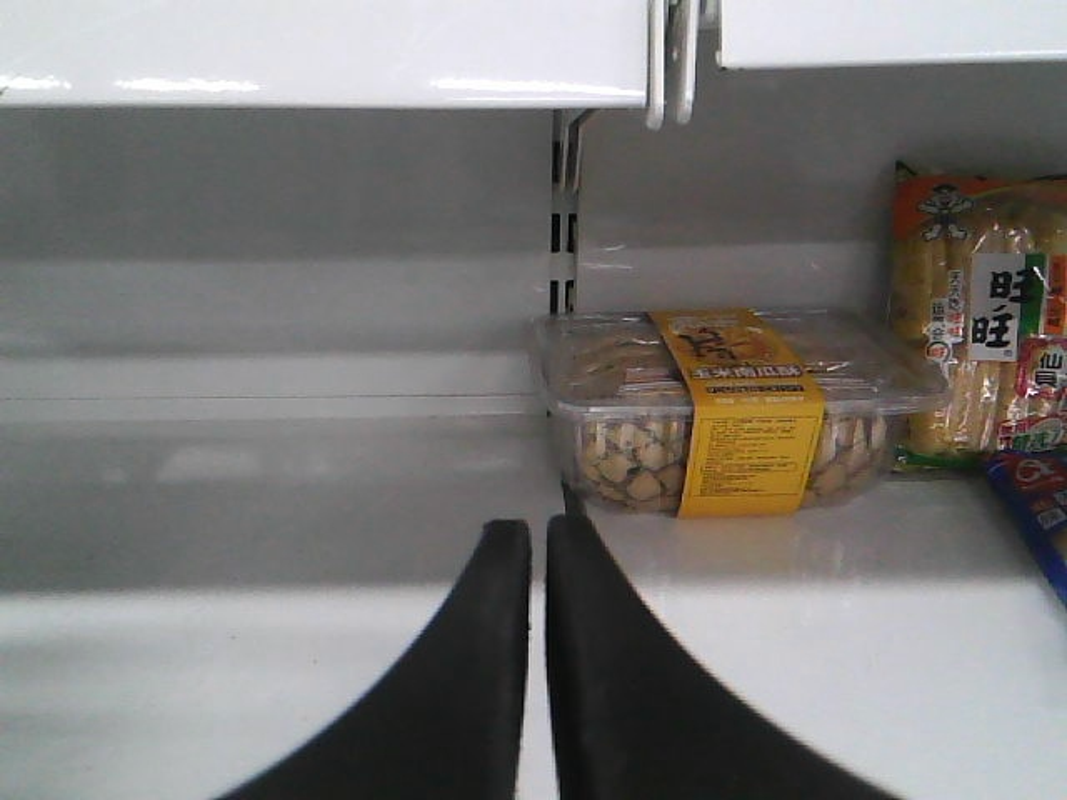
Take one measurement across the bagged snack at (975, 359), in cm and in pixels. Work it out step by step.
Actual size ≈ 18.7 cm
Endpoints: (973, 464), (981, 179)
Size in pixels = sqrt((981 - 973)^2 + (464 - 179)^2) = 285 px
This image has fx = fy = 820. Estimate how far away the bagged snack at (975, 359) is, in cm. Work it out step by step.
Distance from the camera = focal length * actual size / size in pixels = 820 * 18.7 / 285 = 53.8 cm
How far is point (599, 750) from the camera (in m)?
0.06
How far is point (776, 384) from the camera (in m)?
0.47
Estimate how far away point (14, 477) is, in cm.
55.9
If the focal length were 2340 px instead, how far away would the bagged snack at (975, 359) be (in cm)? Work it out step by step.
Distance from the camera = focal length * actual size / size in pixels = 2340 * 18.7 / 285 = 153.5 cm
